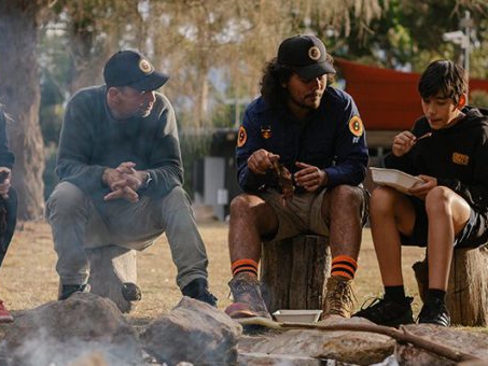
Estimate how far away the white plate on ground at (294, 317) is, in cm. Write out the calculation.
Opposite edges: (272, 315), (320, 316)
True size ≈ 17.4 cm
Apparent size = √((320 - 272)² + (316 - 315)²) = 48 px
Focal length ≈ 1270 px
Distance = focal length · true size / apparent size = 1270 · 17.4 / 48 = 460.4 cm
